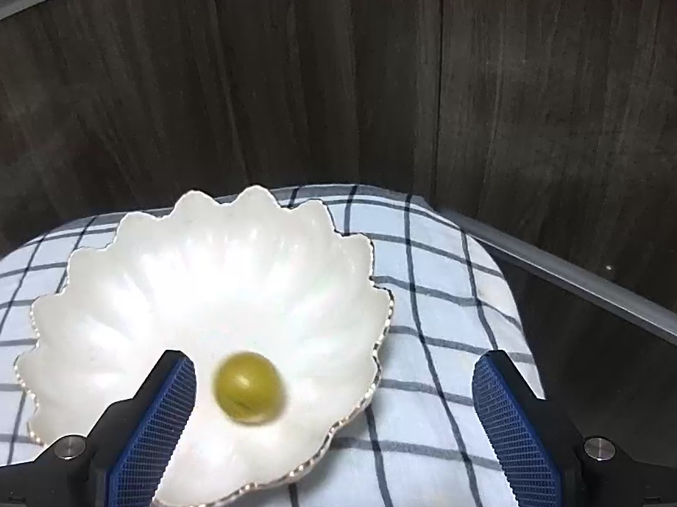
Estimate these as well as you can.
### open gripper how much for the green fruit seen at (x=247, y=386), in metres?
0.046 metres, roughly.

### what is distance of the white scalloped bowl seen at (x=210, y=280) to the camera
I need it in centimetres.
Looks like 40.2 centimetres.

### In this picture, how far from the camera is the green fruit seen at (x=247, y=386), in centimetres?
28.0 centimetres.

